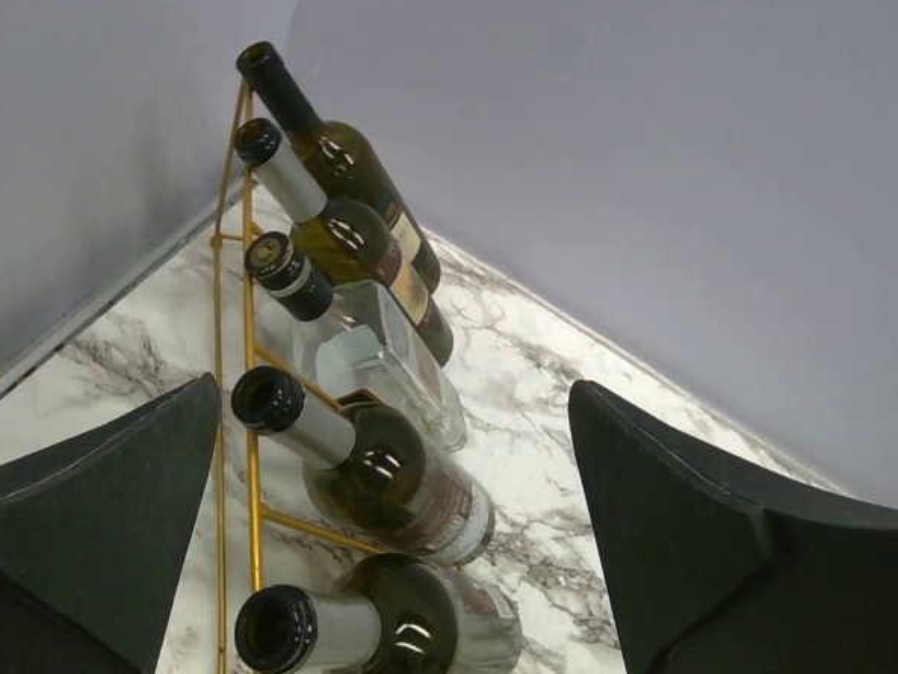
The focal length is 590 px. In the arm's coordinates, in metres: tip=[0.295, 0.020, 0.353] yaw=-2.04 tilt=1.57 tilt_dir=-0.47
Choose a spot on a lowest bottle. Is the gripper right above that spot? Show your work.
Lowest bottle: at (387, 630)
Spot straight below the gripper: (209, 651)
Gap right in the image ≈ 0.057 m
Gap up in the image ≈ -0.019 m, after correcting for the viewing angle (in raw pixels, the point is above the landing spot)
Image right, in the arm's axes = (cos(yaw), sin(yaw)) = (cos(-2.04), sin(-2.04)) = (-0.452, -0.892)
Image up, in the arm's axes = (-sin(yaw), cos(yaw)) = (0.892, -0.452)
Move = gap right × image right + gap up × image up = 0.057 × (-0.452, -0.892) + (-0.019) × (0.892, -0.452) = (-0.043, -0.042) m
New position = tip + move = (0.295, 0.020) + (-0.043, -0.042) = (0.252, -0.022) m
Length of the move = √((-0.043)² + (-0.042)²) = 0.060 m
Lined up (within 0.02 m)? 0.060 ≥ 0.02, so no
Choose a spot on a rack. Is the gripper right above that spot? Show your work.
Rack: at (251, 449)
Spot straight below the gripper: (209, 651)
Gap right in the image ≈ -0.019 m, after correcting for the viewing angle (in raw pixels, the point is right of the landing spot)
Gap up in the image ≈ 0.046 m
Image right, in the arm's axes = (cos(yaw), sin(yaw)) = (cos(-2.04), sin(-2.04)) = (-0.452, -0.892)
Image up, in the arm's axes = (-sin(yaw), cos(yaw)) = (0.892, -0.452)
Move = gap right × image right + gap up × image up = -0.019 × (-0.452, -0.892) + 0.046 × (0.892, -0.452) = (0.050, -0.004) m
New position = tip + move = (0.295, 0.020) + (0.050, -0.004) = (0.345, 0.016) m
Length of the move = √(0.050² + (-0.004)²) = 0.050 m
Lined up (within 0.02 m)? 0.050 ≥ 0.02, so no
